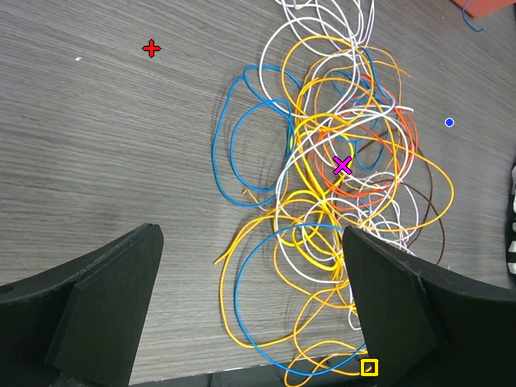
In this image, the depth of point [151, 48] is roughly 229 mm.
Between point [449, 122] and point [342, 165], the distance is 241 mm.
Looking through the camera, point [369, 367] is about 352 mm away.
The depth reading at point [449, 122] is 437 mm.
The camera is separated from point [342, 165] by 303 mm.
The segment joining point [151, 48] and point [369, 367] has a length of 382 mm.
